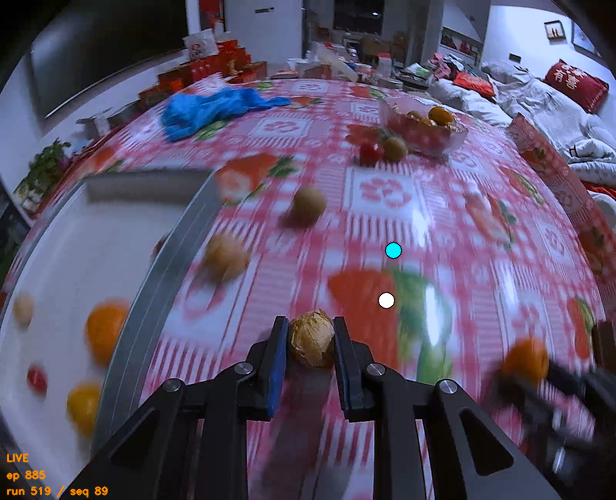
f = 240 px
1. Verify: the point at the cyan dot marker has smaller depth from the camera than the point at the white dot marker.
no
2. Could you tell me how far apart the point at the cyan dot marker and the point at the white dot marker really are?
distance from the point at the cyan dot marker to the point at the white dot marker is roughly 4.1 cm
